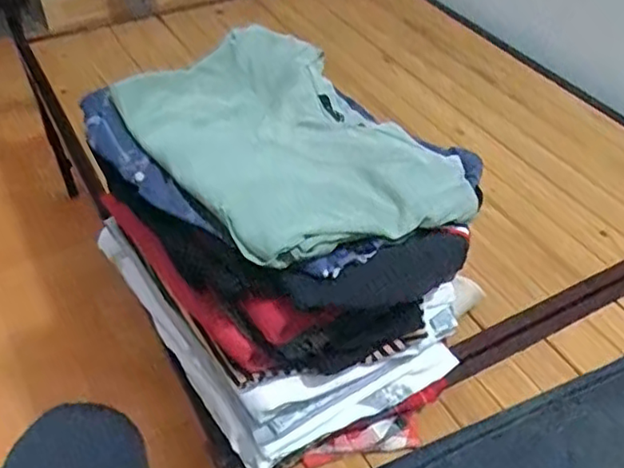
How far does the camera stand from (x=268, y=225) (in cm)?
43.1

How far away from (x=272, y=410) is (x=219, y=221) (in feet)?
0.556

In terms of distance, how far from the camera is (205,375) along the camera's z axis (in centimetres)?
59.9

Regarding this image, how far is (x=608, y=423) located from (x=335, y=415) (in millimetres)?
268

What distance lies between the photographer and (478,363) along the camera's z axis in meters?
0.677

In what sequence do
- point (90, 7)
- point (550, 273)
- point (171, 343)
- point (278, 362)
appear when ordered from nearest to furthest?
point (278, 362) < point (171, 343) < point (550, 273) < point (90, 7)

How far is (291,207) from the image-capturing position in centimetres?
44.8

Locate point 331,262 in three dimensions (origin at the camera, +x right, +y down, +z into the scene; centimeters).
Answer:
(1.4, 2.0, 44.4)

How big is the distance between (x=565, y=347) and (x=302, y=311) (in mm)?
379

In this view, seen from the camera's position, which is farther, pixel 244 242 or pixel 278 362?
pixel 278 362

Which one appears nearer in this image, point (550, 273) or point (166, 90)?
point (166, 90)

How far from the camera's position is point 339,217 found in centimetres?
44.8

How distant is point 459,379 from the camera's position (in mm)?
663

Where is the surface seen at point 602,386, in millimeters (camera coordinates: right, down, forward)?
(294, 154, 644)

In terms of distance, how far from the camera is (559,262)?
78.5 cm

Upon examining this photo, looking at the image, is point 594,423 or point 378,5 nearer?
point 594,423

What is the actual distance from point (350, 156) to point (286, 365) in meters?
0.172

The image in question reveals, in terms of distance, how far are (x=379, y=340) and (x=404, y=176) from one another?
5.35 inches

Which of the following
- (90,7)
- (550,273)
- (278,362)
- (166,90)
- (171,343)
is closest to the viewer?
(278,362)

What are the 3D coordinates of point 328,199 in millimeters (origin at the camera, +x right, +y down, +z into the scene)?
(12, -25, 460)

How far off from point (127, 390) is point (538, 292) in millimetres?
755

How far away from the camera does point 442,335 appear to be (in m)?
0.588

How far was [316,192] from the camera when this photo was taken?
467mm
